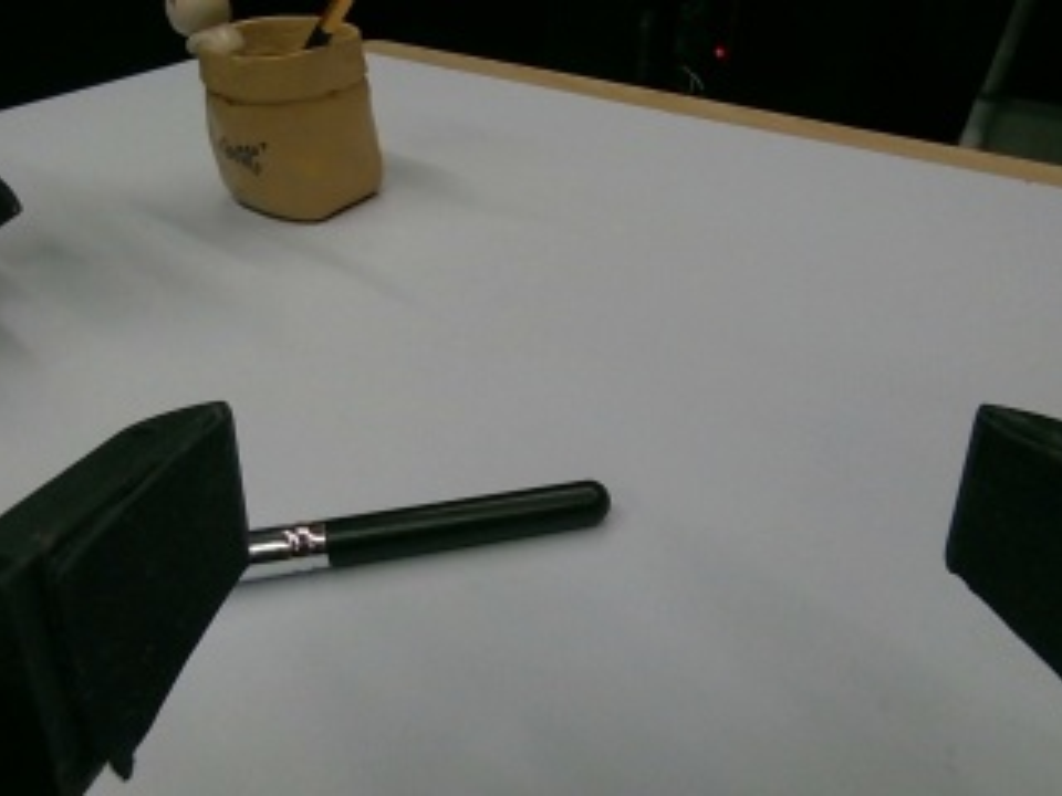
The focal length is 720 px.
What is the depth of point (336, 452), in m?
0.222
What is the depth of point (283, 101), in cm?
31.2
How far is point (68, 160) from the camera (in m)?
0.420
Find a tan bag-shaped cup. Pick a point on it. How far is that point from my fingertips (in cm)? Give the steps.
Where the fingertips would meet: pixel (586, 439), depth ≈ 11.2 cm
Tan bag-shaped cup: pixel (293, 140), depth ≈ 32.3 cm
Ahead = object depth − fingertip depth = 32.3 − 11.2 = 21.1 cm
Right of the fingertips ≈ -11.5 cm
Down from the fingertips ≈ -12.2 cm
Total distance = √(ahead² + right² + down²) = √(21.1² + (-11.5)² + (-12.2)²) = 26.9 cm
